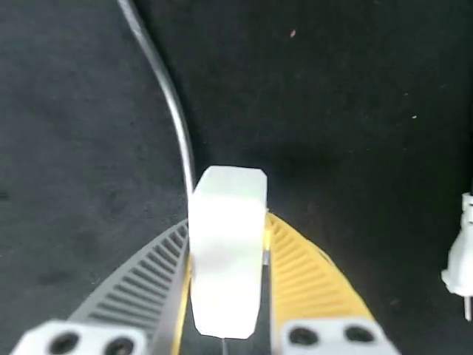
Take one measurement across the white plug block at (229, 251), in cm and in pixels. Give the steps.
Actual size ≈ 2.2 cm
Edge pixels: (190, 250), (261, 253)
Size in the image = √((261 − 190)² + (253 − 250)²) = 71 px
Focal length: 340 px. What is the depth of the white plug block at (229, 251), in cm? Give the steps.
Distance from the camera = focal length × actual size / size in the image = 340 × 2.2 / 71 = 10.5 cm
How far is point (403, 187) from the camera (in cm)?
13.1
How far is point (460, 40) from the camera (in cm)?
11.2
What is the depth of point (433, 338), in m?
0.157
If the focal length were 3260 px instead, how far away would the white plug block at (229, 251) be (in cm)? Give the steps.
Distance from the camera = focal length × actual size / size in the image = 3260 × 2.2 / 71 = 101.0 cm
